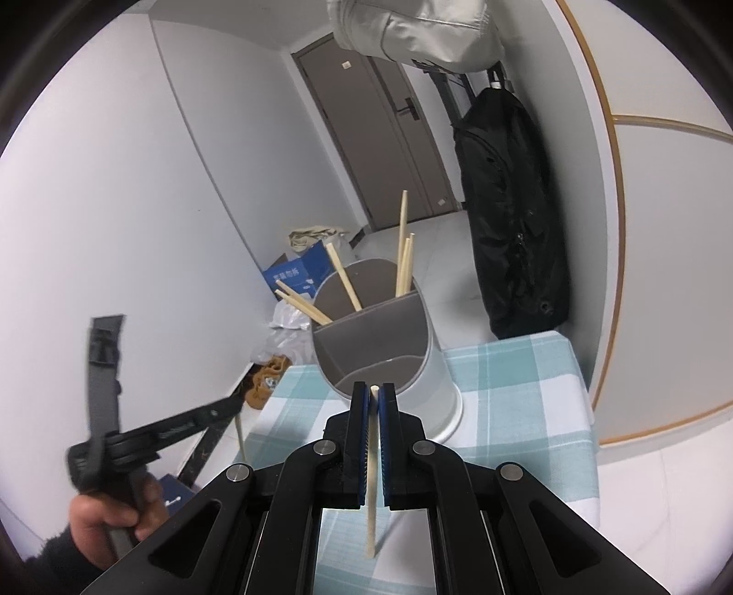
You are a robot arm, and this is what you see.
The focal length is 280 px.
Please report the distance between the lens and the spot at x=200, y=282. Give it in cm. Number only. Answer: 108
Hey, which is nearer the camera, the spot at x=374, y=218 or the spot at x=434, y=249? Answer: spot at x=434, y=249
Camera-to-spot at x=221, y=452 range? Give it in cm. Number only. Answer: 95
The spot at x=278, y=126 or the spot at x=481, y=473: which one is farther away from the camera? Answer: spot at x=278, y=126
